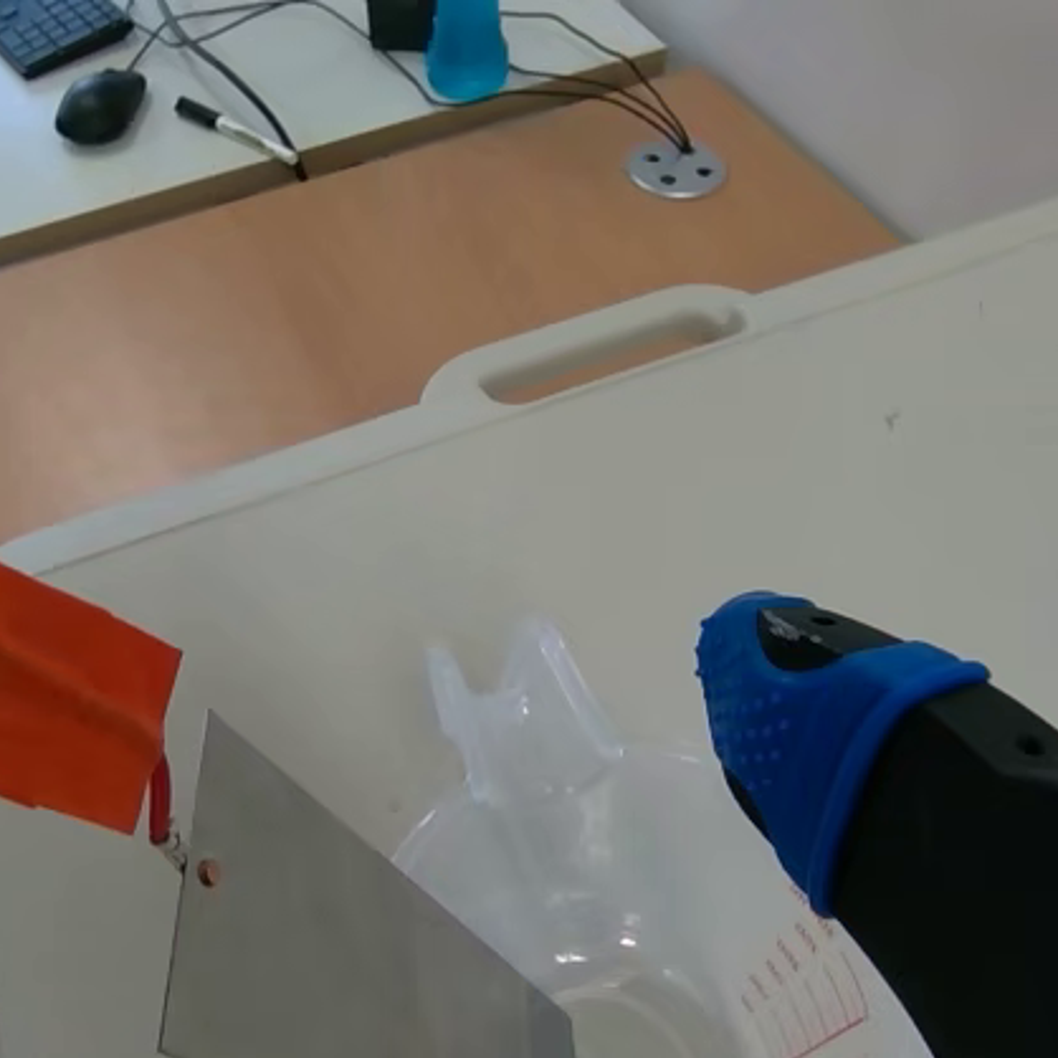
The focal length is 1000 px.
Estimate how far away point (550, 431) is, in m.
0.34
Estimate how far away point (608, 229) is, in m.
0.74
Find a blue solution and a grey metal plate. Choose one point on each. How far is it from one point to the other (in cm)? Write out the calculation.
Blue solution: pixel (469, 44), depth ~ 80.9 cm
Grey metal plate: pixel (330, 988), depth ~ 14.2 cm
Offset across the image ~ 52.0 cm
Depth offset = 80.9 - 14.2 = 66.7 cm
Straight-line distance = sqrt(offset across the image**2 + depth offset**2) = sqrt(52.0**2 + 66.7**2) = 84.6 cm
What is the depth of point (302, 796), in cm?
15.0
